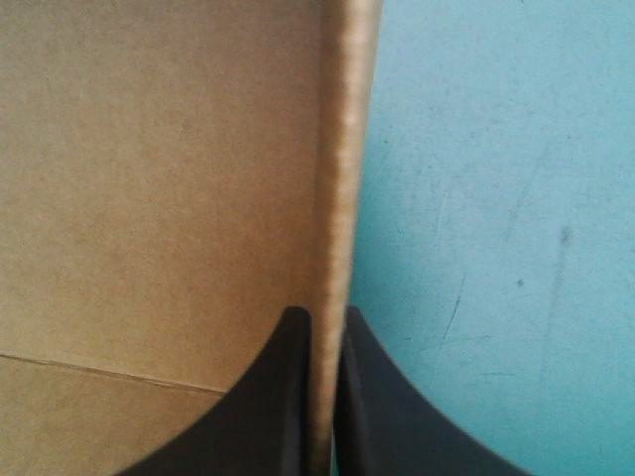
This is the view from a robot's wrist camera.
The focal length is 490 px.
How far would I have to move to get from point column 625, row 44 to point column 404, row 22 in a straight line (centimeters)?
13.0 cm
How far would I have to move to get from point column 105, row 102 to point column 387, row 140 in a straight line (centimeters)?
17.5 cm
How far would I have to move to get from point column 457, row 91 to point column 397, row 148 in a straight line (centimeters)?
5.0 cm
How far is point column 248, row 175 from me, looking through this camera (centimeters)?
17.2 cm
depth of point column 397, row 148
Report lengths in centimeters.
30.1 cm
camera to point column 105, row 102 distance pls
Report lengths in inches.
6.8 in
